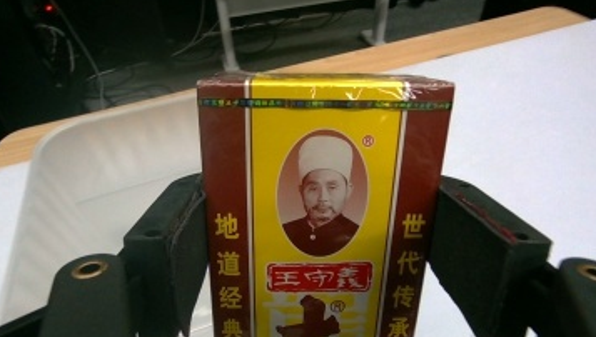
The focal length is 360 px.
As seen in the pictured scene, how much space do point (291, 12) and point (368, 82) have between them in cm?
193.4

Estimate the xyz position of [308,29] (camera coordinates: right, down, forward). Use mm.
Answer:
(48, -711, 1872)

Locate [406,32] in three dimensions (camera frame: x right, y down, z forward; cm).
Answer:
(53.7, -67.6, 184.3)

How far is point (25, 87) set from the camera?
1.12 metres

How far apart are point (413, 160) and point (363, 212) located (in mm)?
16

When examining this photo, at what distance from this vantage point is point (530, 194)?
29.3cm

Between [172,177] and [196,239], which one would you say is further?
[172,177]

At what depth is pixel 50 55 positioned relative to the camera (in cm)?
135.1

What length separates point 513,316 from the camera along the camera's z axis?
0.228 ft

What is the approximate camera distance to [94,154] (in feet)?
0.79

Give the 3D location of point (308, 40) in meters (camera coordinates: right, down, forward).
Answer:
(0.046, -0.620, 1.782)

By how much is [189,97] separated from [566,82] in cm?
39.6

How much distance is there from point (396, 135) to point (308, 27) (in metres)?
1.94

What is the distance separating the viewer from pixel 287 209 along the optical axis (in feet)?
0.28

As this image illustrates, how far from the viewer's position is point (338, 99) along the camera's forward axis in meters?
0.08

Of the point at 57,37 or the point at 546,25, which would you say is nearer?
the point at 546,25

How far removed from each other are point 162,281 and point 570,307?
0.224ft

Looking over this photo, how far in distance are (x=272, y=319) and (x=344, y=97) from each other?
0.191ft

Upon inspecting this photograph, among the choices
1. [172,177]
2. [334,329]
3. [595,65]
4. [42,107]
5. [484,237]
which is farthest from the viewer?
[42,107]

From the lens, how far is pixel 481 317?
7.4 centimetres

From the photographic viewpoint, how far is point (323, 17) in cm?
195.5

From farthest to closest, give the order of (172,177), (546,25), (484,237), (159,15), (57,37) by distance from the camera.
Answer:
1. (57,37)
2. (159,15)
3. (546,25)
4. (172,177)
5. (484,237)
